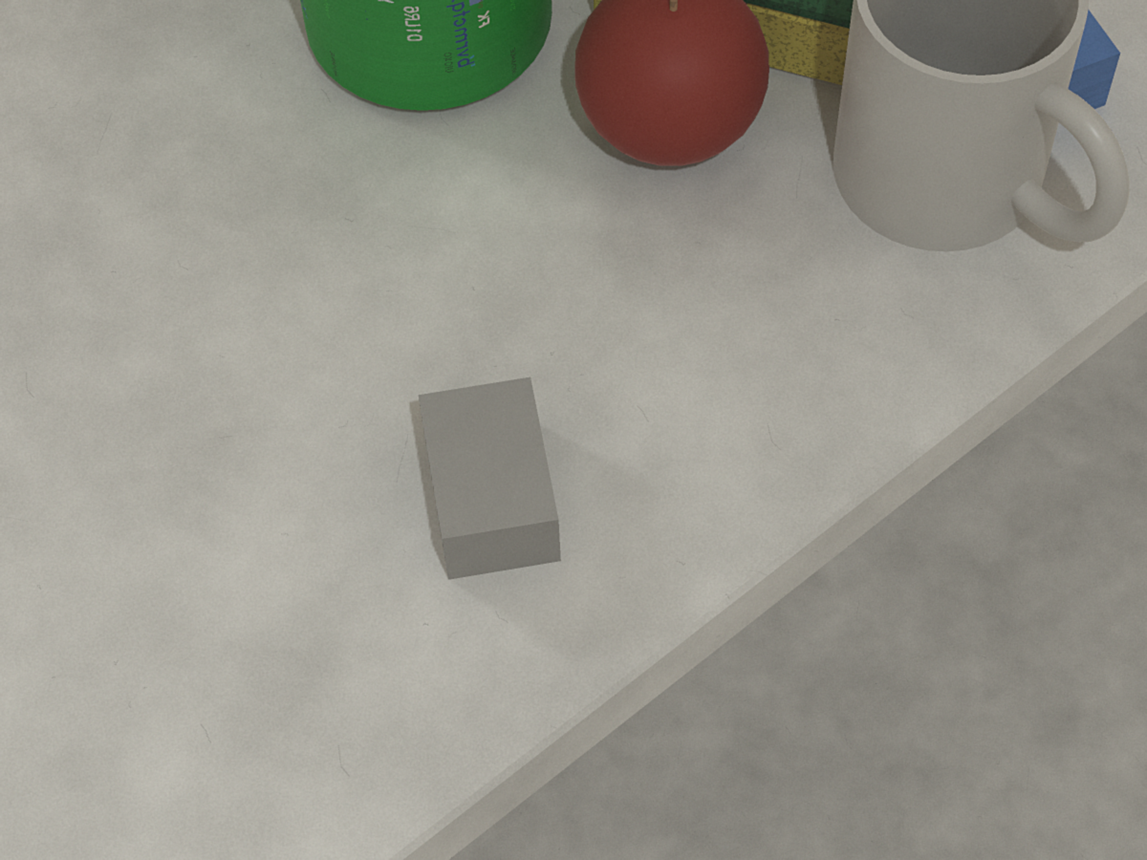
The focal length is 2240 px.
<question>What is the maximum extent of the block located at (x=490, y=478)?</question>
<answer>2.2 inches</answer>
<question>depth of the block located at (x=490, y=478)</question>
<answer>26.4 inches</answer>
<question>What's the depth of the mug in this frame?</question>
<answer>27.0 inches</answer>
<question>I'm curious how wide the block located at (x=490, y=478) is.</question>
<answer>1.4 inches</answer>
